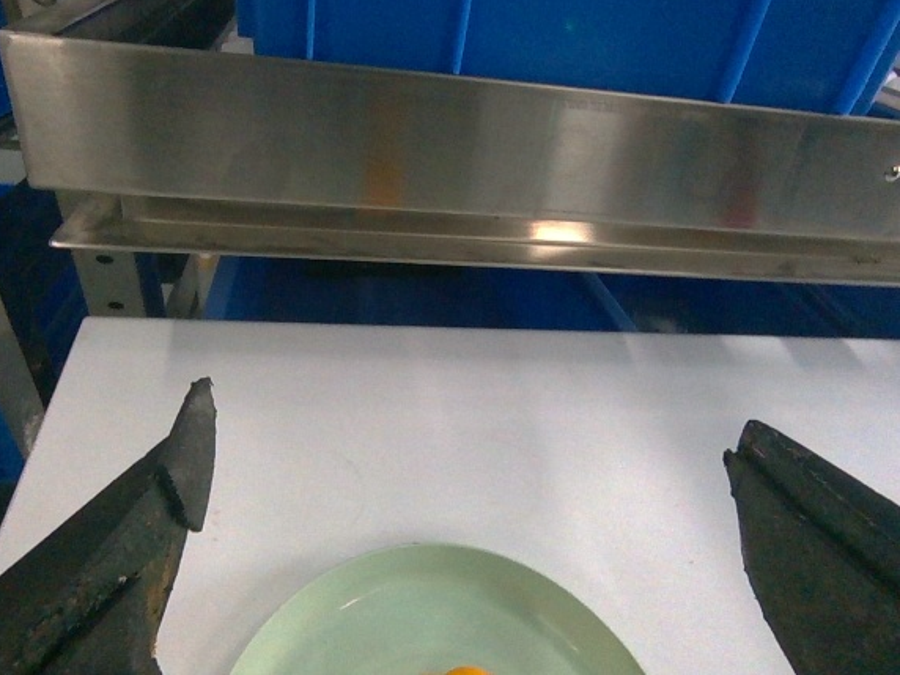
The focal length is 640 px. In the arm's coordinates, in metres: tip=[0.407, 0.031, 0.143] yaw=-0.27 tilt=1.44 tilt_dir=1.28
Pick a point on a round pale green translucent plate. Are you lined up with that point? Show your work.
Round pale green translucent plate: at (422, 608)
Spot straight below the gripper: below the picture
Gap right in the picture ≈ 0.017 m
Gap up in the picture ≈ 0.076 m
Picture right, in the arm's axes = (cos(yaw), sin(yaw)) = (cos(-0.27), sin(-0.27)) = (0.964, -0.267)
Picture up, in the arm's axes = (-sin(yaw), cos(yaw)) = (0.267, 0.964)
Move = gap right * picture right + gap up * picture up = 0.017 * (0.964, -0.267) + 0.076 * (0.267, 0.964) = (0.037, 0.069) m
New position = tip + move = (0.407, 0.031) + (0.037, 0.069) = (0.444, 0.100) m
Length of the move = sqrt(0.037^2 + 0.069^2) = 0.078 m
Lined up (within 0.02 m)? 0.078 >= 0.02, so no
